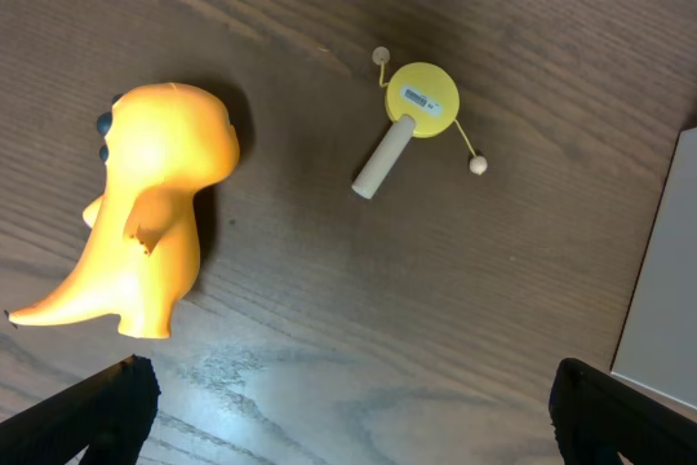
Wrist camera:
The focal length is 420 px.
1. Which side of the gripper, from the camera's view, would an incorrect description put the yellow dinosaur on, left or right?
Right.
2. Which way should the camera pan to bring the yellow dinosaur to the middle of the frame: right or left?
Left.
